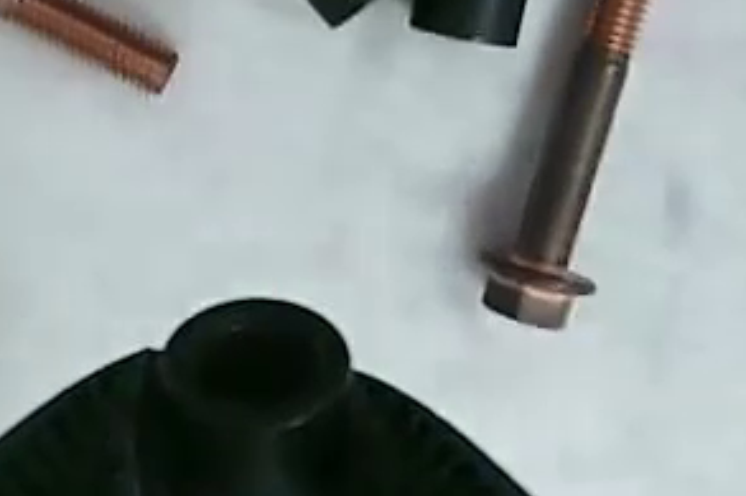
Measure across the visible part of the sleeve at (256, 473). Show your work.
Actual size ≈ 1.7 cm
Endpoints: (174, 473), (337, 473)
Apparent size = 337 − 174 = 163 px
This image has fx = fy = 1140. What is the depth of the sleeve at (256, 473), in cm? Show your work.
Distance = focal length × actual size / apparent size = 1140 × 1.7 / 163 = 11.9 cm
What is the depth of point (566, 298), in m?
0.19
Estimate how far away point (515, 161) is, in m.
0.20
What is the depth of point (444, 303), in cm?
20.5
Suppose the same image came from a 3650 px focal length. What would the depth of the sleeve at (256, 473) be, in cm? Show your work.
Distance = focal length × actual size / apparent size = 3650 × 1.7 / 163 = 38.1 cm
